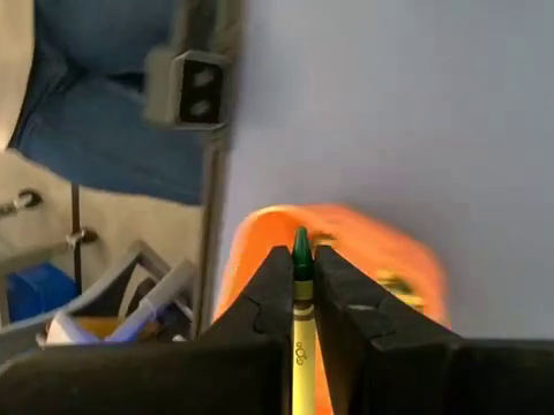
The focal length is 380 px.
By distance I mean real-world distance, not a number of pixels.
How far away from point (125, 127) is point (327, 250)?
535 millimetres

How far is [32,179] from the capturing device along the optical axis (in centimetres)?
213.7

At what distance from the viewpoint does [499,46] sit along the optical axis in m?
0.17

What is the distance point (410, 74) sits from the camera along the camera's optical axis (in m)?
0.19

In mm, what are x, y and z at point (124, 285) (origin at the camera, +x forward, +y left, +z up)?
(957, 395, -201)

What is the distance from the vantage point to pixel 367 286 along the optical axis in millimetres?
79

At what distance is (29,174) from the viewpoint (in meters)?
2.15

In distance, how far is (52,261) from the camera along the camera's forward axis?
6.904 ft

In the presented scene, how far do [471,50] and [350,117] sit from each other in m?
0.07

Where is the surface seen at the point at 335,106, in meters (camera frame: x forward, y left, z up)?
(0.219, -0.034, 0.059)

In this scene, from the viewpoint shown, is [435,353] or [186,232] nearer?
[435,353]

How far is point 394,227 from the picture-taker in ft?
0.70

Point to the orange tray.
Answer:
(342, 248)

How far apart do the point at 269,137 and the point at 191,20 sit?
3.30 inches

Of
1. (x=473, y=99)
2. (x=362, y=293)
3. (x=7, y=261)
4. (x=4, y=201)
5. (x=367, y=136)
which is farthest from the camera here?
(x=4, y=201)

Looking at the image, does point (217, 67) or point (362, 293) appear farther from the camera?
point (217, 67)

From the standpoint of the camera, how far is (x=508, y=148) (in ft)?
0.58
